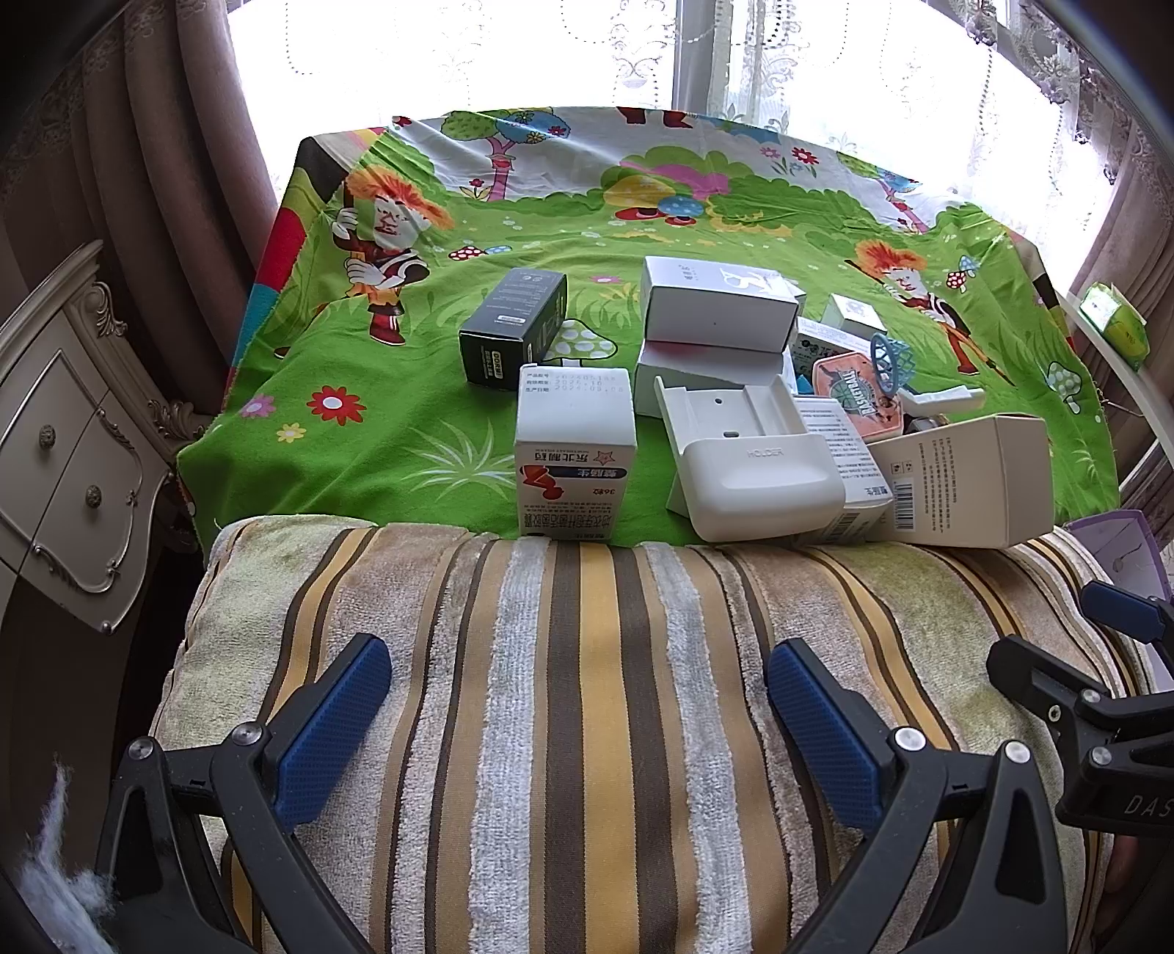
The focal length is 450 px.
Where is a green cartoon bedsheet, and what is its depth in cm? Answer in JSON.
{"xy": [352, 412], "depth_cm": 22.9}
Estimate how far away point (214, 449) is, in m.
0.199
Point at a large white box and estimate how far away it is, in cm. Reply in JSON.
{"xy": [577, 425], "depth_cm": 14.8}
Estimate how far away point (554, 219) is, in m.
0.433
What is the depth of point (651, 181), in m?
0.451
